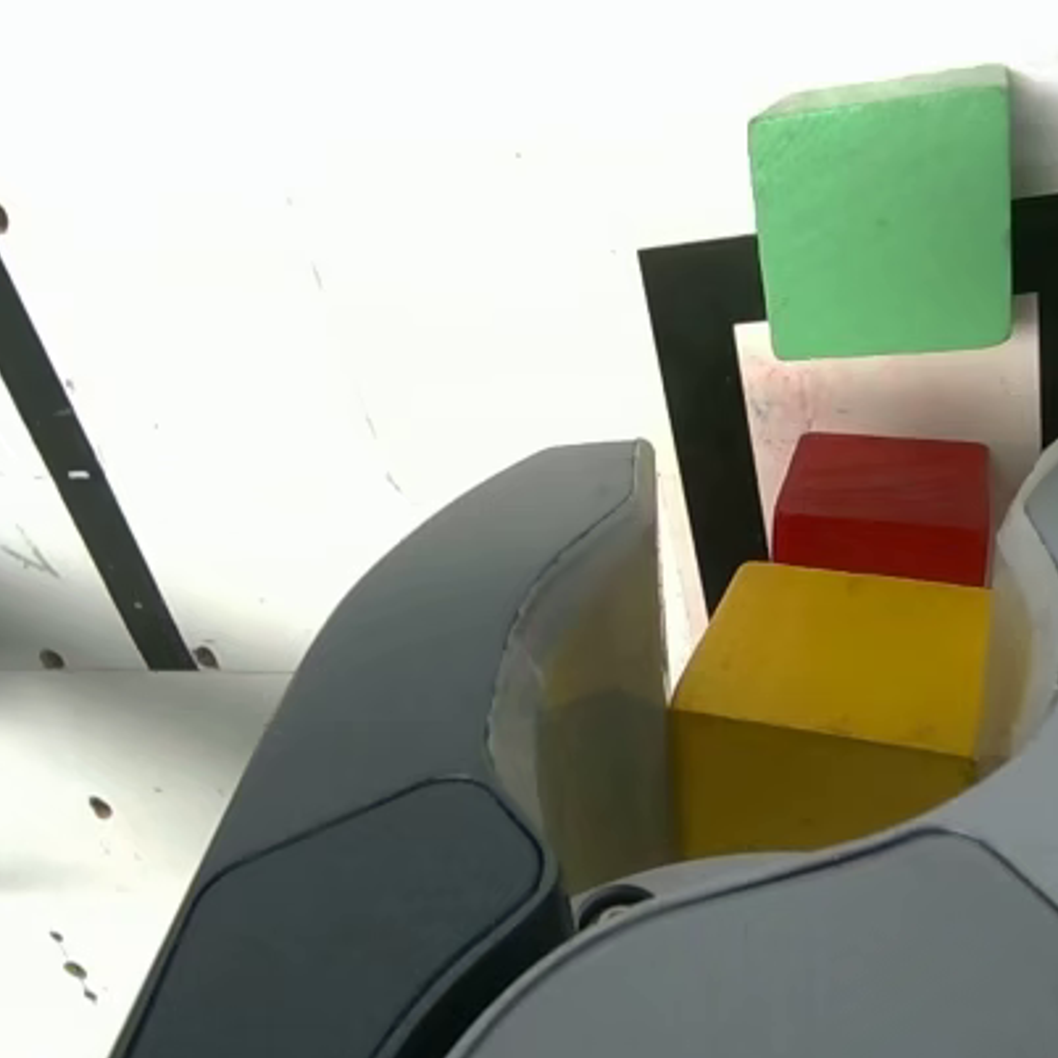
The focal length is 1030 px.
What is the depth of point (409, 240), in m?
0.23
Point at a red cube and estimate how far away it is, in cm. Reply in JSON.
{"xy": [885, 506], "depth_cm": 18.8}
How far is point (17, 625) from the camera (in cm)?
33.4
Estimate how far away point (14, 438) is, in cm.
29.3
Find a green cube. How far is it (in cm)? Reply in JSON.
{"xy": [880, 211], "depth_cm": 16.3}
